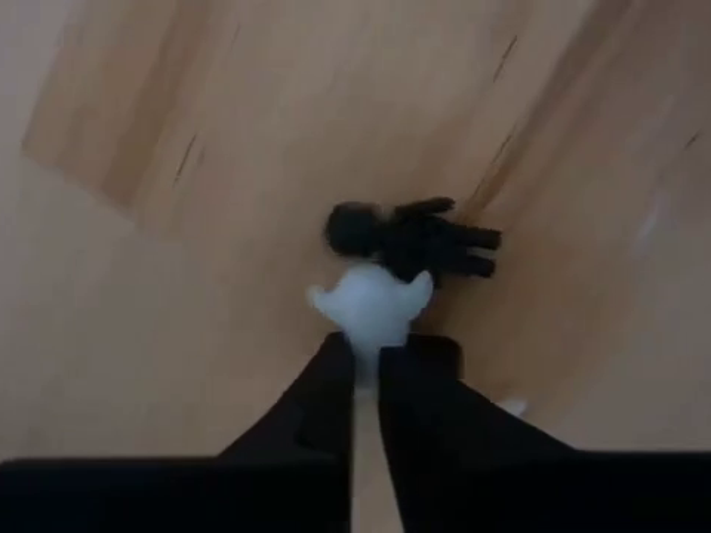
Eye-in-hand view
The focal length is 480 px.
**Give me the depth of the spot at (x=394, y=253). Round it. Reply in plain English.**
Roughly 10 cm.

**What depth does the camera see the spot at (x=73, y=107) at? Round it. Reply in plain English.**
10 cm.

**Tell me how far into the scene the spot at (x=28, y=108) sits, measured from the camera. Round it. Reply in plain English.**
10 cm.

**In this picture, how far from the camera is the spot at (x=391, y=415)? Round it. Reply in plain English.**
It's roughly 9 cm from the lens.

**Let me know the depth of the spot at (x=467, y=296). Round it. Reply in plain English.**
It's roughly 10 cm from the lens.

